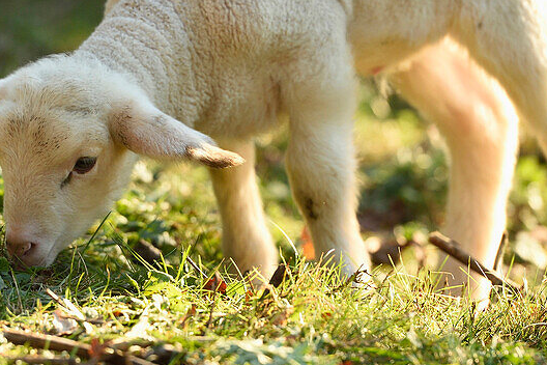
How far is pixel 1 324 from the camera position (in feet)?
10.9

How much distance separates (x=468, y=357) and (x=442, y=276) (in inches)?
51.1

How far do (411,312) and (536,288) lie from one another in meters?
0.68

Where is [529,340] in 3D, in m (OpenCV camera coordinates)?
(0.85, 0.52, 3.72)

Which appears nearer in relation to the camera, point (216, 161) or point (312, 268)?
point (216, 161)

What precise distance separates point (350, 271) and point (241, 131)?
2.41 ft

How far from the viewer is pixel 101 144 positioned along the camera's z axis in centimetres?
379

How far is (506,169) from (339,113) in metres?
1.37

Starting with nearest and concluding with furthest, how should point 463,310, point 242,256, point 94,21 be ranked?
point 463,310 < point 242,256 < point 94,21

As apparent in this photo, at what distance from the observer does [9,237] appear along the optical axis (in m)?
3.75

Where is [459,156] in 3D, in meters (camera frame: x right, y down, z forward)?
(0.93, -0.13, 5.55)

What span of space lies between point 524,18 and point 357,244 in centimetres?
126

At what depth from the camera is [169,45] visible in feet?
13.7

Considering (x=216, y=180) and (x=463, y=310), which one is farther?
(x=216, y=180)

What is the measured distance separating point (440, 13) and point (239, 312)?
1.94 meters

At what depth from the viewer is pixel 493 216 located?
5.45m

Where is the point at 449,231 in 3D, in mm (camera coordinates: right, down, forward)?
(873, 244, 5547)

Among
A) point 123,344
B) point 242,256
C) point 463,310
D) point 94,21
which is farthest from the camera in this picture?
point 94,21

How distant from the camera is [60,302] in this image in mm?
3548

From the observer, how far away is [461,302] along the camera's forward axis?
3966 mm

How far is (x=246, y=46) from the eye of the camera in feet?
14.0

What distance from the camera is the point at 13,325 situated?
3.36 meters

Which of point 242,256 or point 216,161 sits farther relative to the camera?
point 242,256
